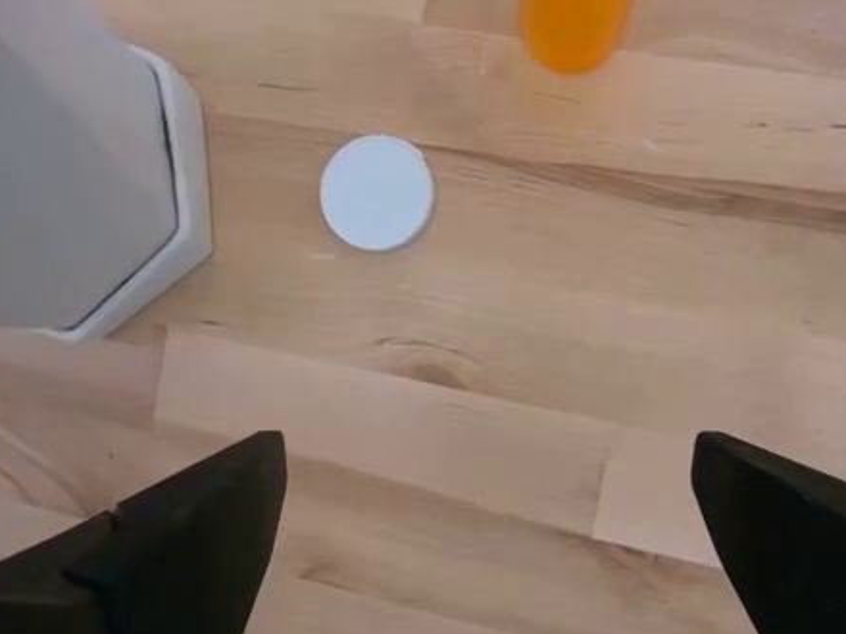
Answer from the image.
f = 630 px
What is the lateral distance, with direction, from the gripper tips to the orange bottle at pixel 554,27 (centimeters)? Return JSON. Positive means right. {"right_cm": 2.9}
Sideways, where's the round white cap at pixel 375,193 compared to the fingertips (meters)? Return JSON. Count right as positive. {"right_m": -0.036}
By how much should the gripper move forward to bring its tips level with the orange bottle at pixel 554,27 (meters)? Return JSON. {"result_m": 0.142}
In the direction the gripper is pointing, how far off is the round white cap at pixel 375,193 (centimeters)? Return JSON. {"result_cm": 15.9}
